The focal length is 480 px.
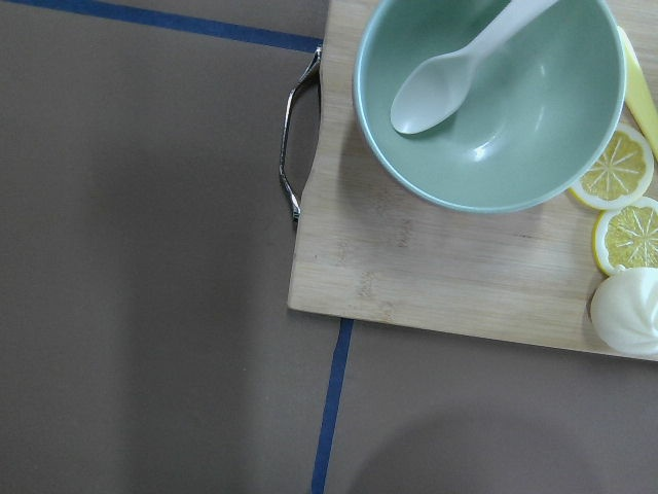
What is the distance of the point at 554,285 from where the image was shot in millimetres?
325

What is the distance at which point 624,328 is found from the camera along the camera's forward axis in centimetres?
30.1

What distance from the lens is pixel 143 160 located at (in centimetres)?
32.5

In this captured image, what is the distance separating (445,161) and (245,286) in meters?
0.159

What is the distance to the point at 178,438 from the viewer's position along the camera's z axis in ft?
1.120

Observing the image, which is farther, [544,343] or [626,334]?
[544,343]

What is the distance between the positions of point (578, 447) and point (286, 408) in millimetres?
214

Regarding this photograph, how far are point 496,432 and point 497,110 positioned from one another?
224mm

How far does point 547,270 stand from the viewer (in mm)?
324

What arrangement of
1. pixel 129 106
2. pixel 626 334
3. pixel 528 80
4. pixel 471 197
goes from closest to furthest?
1. pixel 471 197
2. pixel 528 80
3. pixel 626 334
4. pixel 129 106

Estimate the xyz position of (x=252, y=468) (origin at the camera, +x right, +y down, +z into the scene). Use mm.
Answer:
(-56, 161, 343)

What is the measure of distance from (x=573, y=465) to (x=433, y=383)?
0.396ft

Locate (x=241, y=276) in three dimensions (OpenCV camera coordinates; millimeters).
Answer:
(-62, 22, 332)

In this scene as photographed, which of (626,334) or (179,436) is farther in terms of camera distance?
(179,436)

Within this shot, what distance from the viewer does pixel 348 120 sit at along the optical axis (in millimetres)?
312

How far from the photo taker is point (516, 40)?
27.2 centimetres

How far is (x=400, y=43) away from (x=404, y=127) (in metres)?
0.047

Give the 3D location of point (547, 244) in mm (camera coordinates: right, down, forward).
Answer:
(147, -1, 323)

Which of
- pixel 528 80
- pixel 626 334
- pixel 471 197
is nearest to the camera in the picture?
pixel 471 197

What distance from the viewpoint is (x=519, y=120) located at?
286 millimetres

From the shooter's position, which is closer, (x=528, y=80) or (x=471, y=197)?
(x=471, y=197)

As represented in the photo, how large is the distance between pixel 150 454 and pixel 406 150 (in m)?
0.277

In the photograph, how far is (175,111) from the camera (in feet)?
1.058
